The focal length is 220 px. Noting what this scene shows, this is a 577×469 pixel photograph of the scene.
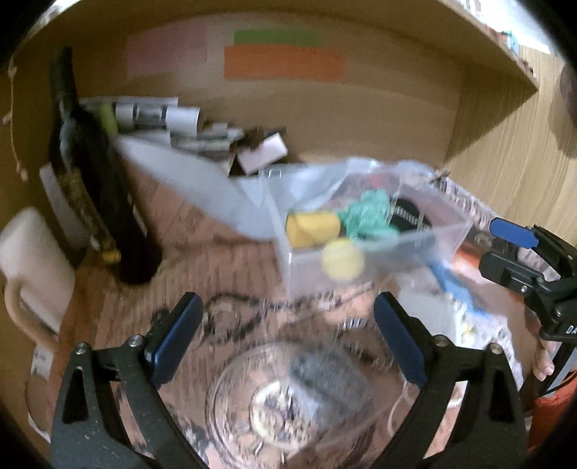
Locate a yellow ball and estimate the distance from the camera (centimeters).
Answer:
(342, 259), 18.7 centimeters

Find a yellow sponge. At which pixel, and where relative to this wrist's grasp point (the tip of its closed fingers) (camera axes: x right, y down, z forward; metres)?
[311,228], offset (0.028, -0.040, 0.125)

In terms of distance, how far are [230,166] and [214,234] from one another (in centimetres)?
11.0

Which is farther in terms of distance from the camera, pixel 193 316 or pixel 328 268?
pixel 328 268

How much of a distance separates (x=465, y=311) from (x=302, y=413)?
195 mm

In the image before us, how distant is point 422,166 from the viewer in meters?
0.446

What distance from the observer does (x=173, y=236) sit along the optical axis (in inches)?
9.70

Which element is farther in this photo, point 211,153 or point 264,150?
point 264,150

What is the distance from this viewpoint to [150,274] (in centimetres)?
23.1

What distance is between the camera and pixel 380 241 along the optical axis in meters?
0.184

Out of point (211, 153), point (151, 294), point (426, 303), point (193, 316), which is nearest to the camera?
point (193, 316)

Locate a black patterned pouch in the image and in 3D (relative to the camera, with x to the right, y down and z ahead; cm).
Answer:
[411, 216], at (16.9, -2.2, 26.9)

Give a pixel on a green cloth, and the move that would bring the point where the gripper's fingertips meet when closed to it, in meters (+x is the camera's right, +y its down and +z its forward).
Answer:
[369,216], offset (0.097, -0.054, 0.120)

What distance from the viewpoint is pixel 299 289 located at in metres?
0.207

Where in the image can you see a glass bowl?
(288, 403)

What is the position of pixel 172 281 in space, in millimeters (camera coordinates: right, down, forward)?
(-131, 55, 224)

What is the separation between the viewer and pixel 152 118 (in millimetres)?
196

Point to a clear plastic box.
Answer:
(450, 231)

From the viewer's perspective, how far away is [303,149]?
1.297ft

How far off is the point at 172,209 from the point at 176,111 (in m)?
0.114

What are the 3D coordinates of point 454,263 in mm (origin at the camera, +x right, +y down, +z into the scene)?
(250, 46, 261)

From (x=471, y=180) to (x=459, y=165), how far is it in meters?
0.052

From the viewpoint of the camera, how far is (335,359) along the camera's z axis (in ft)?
0.476
